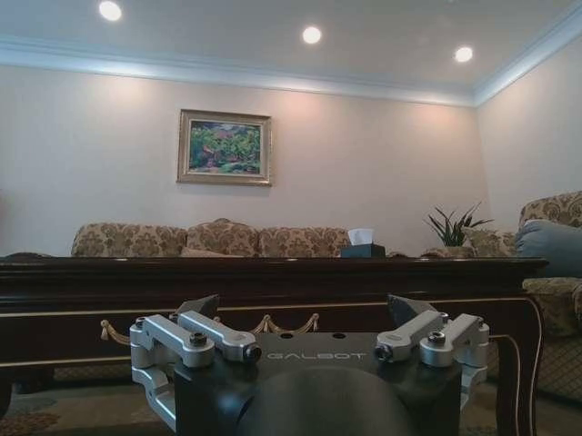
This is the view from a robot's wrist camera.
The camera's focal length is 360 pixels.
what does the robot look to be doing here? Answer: It seems to be facing a dark wooden table with its gripper empty, with no clear task underway yet.
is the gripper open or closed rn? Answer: open
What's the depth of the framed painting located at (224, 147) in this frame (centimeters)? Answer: approx. 309 cm
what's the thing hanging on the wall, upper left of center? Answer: a framed painting
